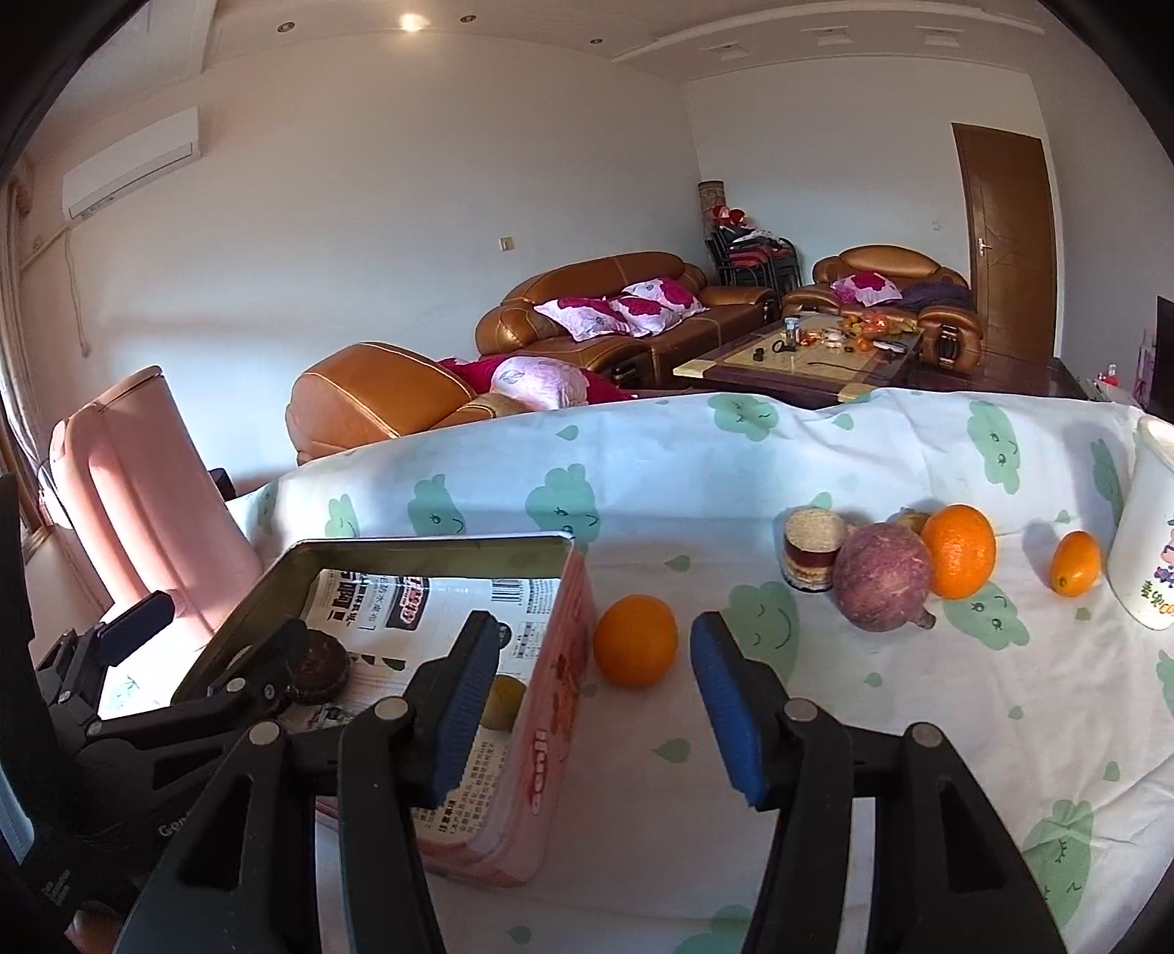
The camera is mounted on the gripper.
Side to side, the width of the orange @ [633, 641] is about 34 millimeters.
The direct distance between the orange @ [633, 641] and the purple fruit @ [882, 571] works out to 106 millimeters.
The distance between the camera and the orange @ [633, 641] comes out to 175 millimeters.
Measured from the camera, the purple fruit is 154 millimeters away.
